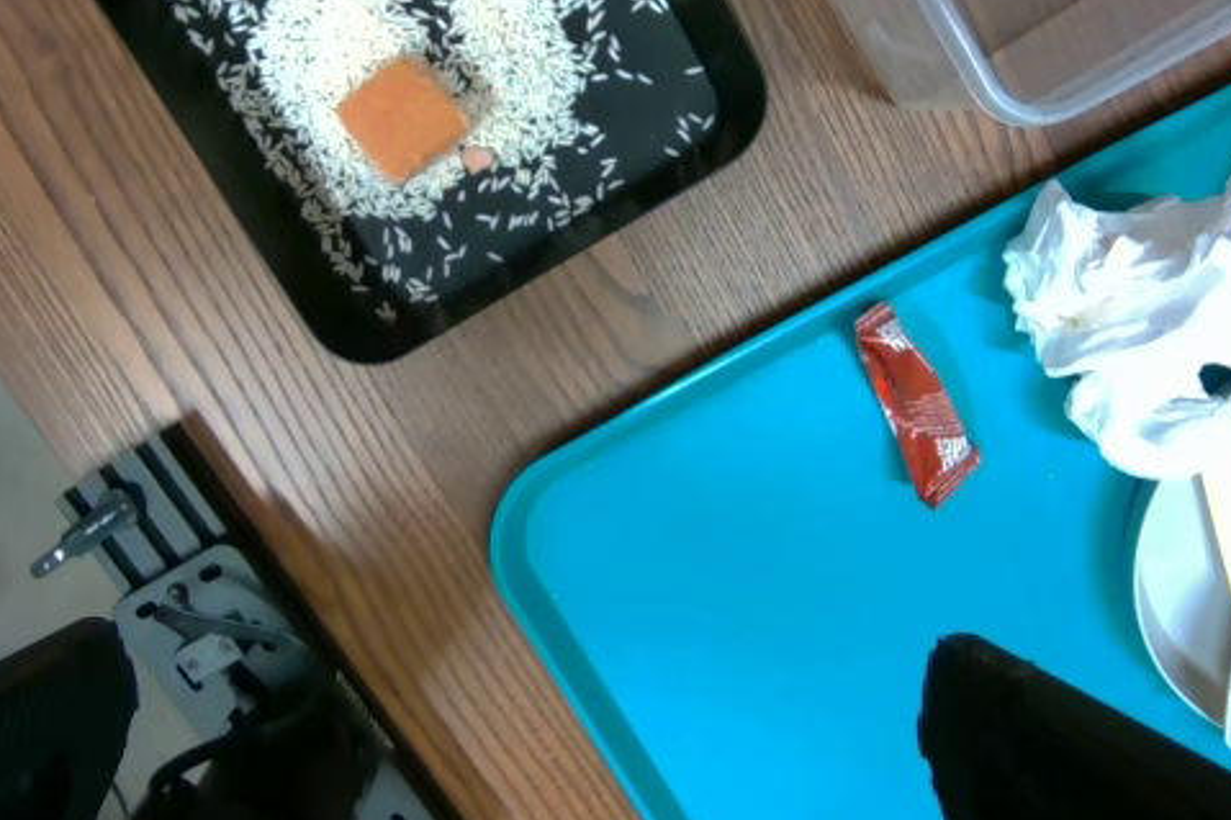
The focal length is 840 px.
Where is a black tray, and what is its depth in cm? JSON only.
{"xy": [700, 42], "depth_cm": 31.6}
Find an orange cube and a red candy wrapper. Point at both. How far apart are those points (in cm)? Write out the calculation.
Orange cube: pixel (404, 119), depth: about 30.5 cm
Red candy wrapper: pixel (941, 456), depth: about 33.2 cm
Gap across the image: about 24.5 cm
Depth gap = 33.2 - 30.5 = 2.7 cm
Straight-line distance = sqrt(gap across the image^2 + depth gap^2) = sqrt(24.5^2 + 2.7^2) = 24.6 cm
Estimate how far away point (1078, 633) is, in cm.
36.3
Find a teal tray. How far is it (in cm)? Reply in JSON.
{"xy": [728, 569], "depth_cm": 36.6}
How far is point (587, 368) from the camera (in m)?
0.353
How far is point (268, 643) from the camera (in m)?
0.360
